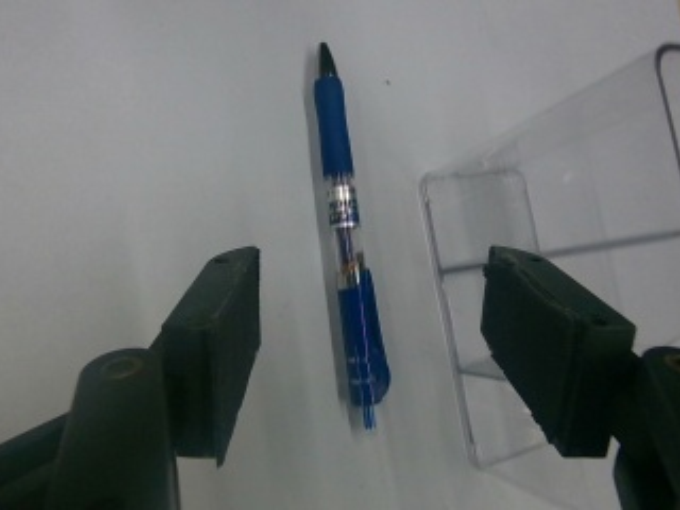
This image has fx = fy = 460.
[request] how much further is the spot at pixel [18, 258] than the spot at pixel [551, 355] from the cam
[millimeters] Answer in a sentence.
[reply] My estimate is 57 millimeters.
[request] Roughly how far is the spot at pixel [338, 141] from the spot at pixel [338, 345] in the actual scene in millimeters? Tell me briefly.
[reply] approx 75 millimeters
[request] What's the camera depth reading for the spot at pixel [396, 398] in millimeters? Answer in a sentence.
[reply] The camera is 178 millimeters from the spot at pixel [396, 398].
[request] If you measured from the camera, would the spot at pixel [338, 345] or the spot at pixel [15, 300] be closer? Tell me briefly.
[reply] Looks like the spot at pixel [15, 300].
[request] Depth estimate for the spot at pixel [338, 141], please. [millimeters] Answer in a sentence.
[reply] Its depth is about 171 millimeters.
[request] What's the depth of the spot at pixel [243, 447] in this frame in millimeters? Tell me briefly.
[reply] Approximately 154 millimeters.
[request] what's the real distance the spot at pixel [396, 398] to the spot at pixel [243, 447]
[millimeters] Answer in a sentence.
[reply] That's roughly 60 millimeters.
